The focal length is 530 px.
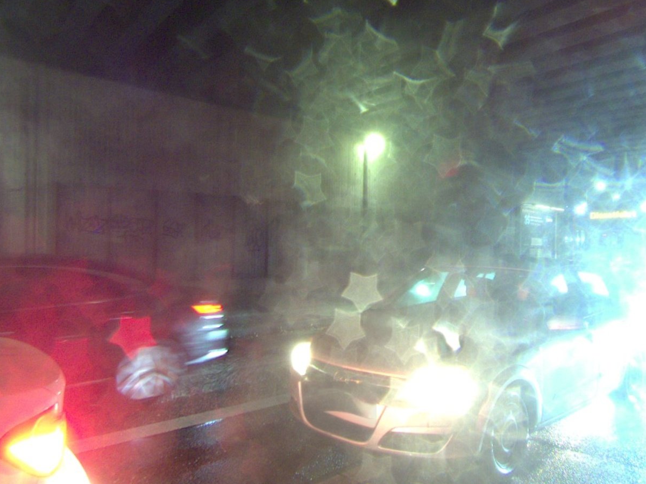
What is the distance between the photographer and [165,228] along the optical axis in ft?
39.0

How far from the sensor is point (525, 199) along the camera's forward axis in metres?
24.4

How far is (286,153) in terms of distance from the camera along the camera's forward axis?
14.4 meters

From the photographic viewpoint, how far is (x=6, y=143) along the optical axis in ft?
31.8

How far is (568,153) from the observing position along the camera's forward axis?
2202 cm

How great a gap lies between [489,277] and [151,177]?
8.46 meters

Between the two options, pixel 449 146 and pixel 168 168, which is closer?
pixel 168 168

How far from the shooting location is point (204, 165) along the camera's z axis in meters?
12.7

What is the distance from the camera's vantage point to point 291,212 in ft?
48.0

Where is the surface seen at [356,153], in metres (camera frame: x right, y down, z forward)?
(1.02, -2.61, 16.43)

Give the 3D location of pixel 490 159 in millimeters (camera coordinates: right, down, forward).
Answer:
(7229, -3423, 23500)

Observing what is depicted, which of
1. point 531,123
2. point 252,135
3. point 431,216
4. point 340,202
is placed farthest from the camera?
point 431,216

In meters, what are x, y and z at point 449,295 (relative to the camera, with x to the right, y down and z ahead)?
(1.33, 0.55, 5.69)

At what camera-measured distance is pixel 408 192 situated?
18.4 metres

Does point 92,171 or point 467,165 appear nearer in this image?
point 92,171

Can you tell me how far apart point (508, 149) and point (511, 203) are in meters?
2.71

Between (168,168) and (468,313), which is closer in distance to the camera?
(468,313)

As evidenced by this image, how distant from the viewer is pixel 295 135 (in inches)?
579

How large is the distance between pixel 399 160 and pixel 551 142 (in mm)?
6474

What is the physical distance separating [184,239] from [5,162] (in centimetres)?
398

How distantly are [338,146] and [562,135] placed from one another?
835 cm

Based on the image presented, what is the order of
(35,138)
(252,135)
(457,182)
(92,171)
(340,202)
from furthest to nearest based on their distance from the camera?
(457,182) > (340,202) > (252,135) > (92,171) > (35,138)

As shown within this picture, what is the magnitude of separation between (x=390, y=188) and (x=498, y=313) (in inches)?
496
